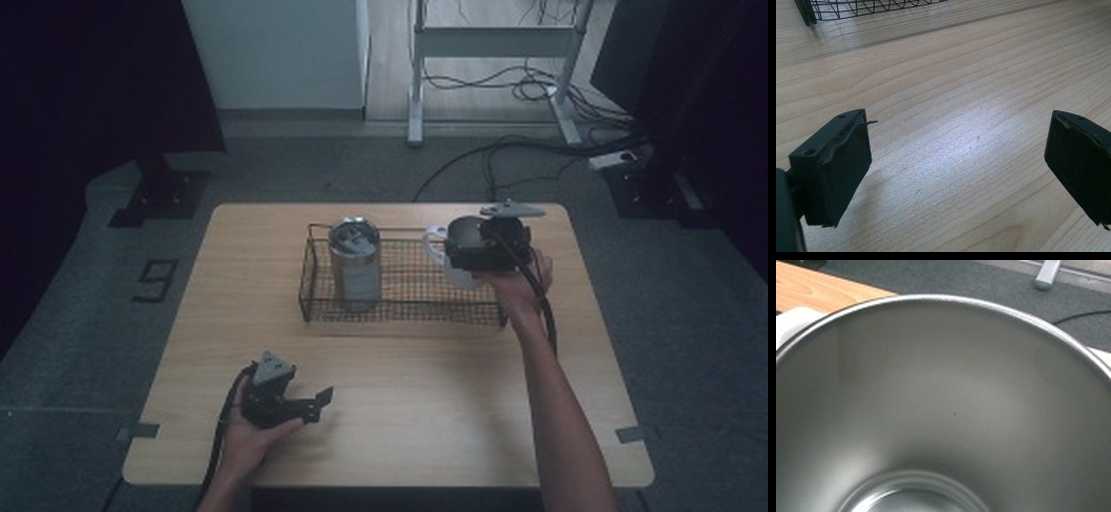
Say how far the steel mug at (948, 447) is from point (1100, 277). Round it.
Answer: 1.73 meters
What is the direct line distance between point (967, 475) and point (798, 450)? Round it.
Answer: 0.05 meters
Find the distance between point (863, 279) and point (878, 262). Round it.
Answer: 0.14 meters
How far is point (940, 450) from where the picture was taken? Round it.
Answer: 0.11 meters
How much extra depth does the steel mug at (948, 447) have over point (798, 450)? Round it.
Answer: 0.03 meters
